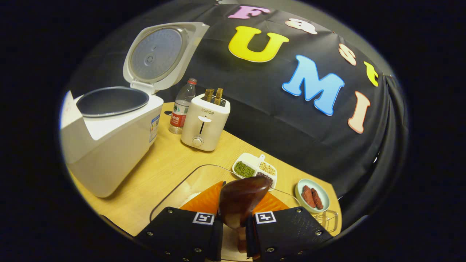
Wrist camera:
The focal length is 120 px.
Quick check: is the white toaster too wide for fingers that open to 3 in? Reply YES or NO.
YES
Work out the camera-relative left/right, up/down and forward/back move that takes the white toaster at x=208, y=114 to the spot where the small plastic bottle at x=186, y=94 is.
3.0 in to the left, then 3.1 in up, then 1.0 in forward
